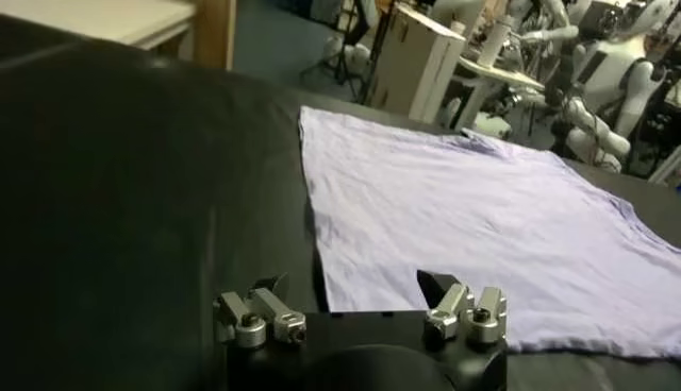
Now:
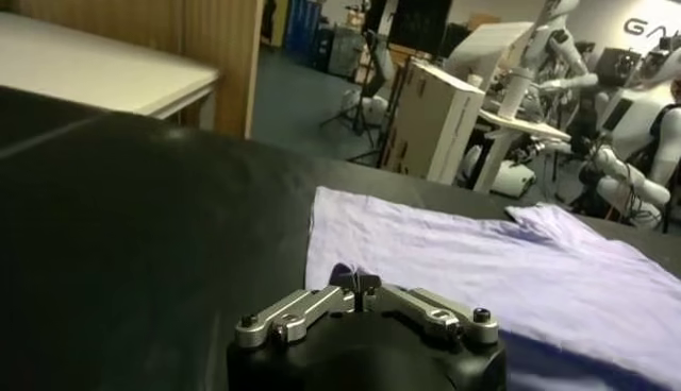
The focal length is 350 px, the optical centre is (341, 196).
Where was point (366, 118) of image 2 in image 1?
[348, 67]
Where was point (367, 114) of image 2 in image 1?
[349, 62]
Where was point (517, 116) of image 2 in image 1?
[495, 65]
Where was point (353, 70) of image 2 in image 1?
[336, 16]
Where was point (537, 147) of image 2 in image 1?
[514, 99]
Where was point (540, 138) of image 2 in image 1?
[517, 90]
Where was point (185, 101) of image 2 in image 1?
[164, 35]
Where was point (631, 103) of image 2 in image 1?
[605, 56]
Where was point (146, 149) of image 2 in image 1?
[131, 75]
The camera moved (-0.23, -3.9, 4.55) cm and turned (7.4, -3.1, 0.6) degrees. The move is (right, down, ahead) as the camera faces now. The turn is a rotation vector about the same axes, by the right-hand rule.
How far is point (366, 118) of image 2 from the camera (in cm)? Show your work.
Match in image 1: (348, 67)
Lens distortion: small
Without the rotation = (348, 67) rotated by (-7.4, 3.1, -0.6) degrees = (365, 116)
Disparity in y = 116 - 118 = -2 px, too small to triangulate
Estimated depth ≈ 372.7 cm
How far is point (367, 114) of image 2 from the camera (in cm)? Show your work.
Match in image 1: (349, 62)
Lens distortion: small
Without the rotation = (349, 62) rotated by (-7.4, 3.1, -0.6) degrees = (366, 111)
Disparity in y = 111 - 114 = -3 px, too small to triangulate
Estimated depth ≈ 370.6 cm
